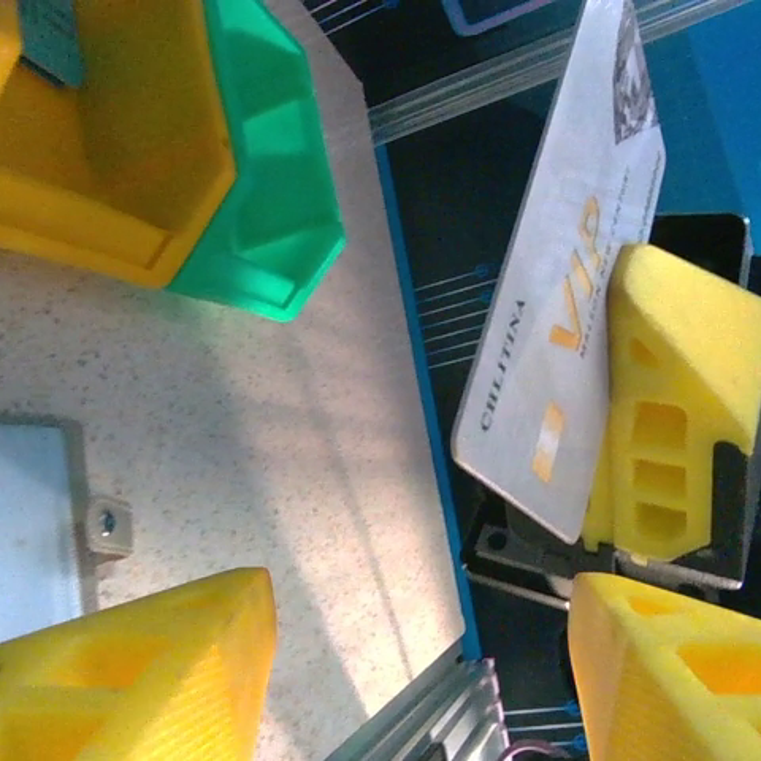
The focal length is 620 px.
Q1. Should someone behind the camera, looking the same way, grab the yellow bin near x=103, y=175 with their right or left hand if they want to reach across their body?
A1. right

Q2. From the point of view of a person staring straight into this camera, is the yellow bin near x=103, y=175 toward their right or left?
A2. right

